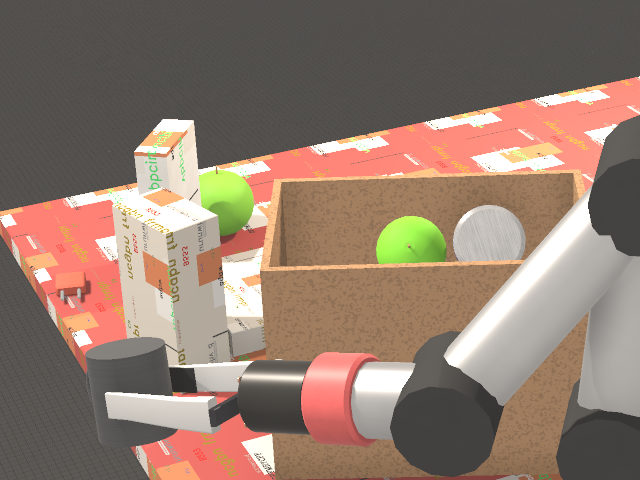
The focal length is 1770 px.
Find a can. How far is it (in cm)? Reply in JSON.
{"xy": [489, 235], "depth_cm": 161.0}
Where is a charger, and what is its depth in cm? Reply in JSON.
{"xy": [70, 284], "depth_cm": 201.5}
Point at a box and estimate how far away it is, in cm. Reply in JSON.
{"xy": [172, 276], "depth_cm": 175.0}
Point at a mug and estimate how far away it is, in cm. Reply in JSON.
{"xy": [127, 375], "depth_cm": 143.4}
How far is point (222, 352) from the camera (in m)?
1.824
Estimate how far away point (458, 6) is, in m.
4.804
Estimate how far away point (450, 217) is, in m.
1.743
